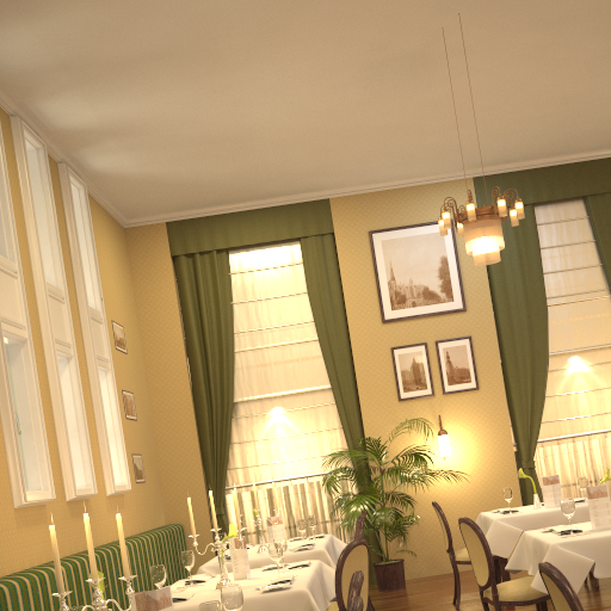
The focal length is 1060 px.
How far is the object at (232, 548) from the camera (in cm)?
662.8
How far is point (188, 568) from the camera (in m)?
6.890
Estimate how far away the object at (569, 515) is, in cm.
649.1
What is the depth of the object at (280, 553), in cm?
688.0
